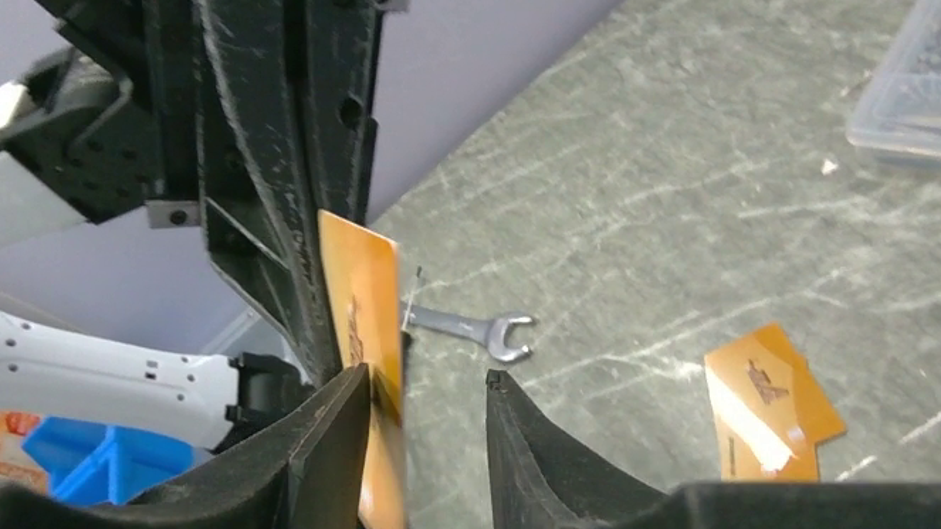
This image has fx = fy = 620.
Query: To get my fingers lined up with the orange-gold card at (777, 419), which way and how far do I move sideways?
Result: 21.8 cm right, more or less.
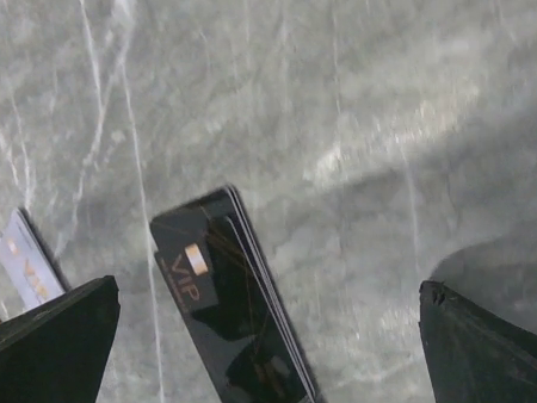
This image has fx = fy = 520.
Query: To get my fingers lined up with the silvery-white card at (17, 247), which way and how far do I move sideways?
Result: 15.4 cm left, more or less.
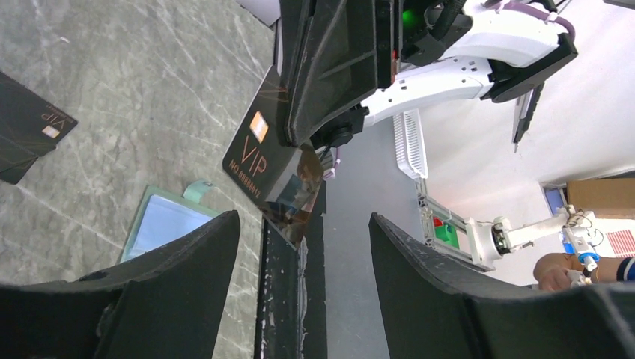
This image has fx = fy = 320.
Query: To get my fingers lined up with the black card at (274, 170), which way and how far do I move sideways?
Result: 1.4 cm left, more or less.
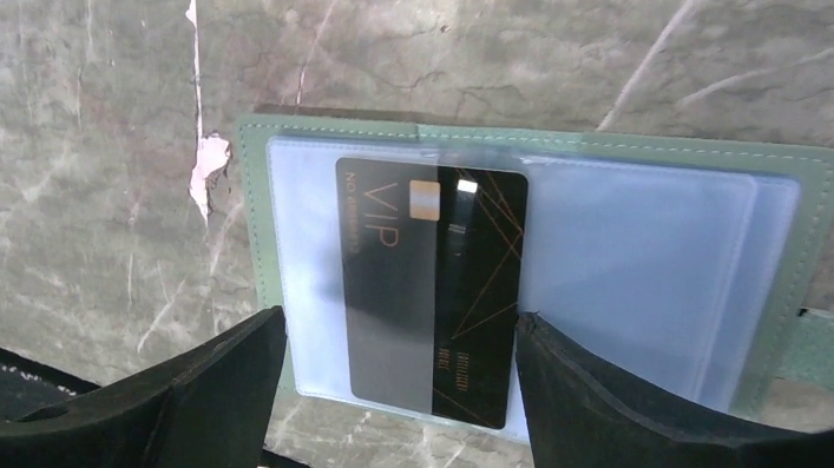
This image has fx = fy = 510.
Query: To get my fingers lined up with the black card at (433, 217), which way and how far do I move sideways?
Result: 1.1 cm right, more or less.
